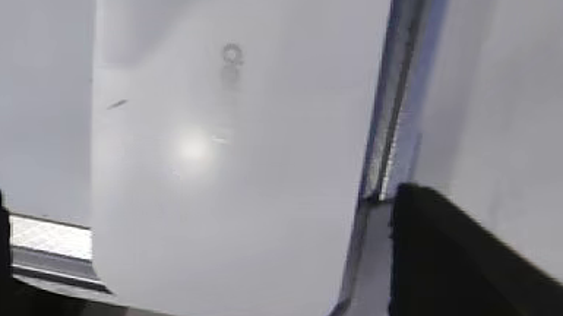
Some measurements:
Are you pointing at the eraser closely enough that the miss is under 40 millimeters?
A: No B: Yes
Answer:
B: Yes
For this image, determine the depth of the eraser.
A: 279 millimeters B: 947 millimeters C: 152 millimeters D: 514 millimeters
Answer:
C: 152 millimeters
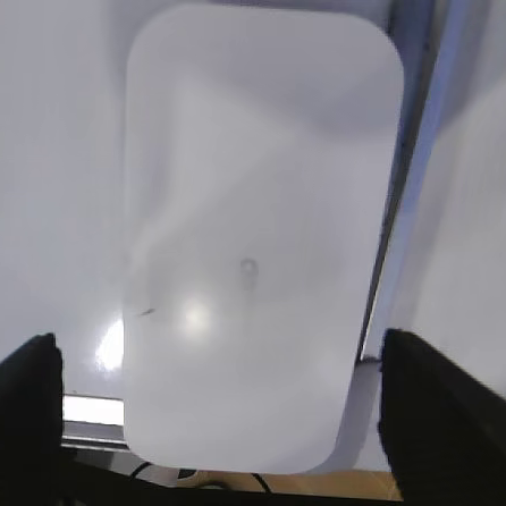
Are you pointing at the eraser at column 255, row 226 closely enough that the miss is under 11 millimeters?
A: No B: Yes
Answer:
A: No
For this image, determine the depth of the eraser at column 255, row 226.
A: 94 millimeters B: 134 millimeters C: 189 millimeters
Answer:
B: 134 millimeters
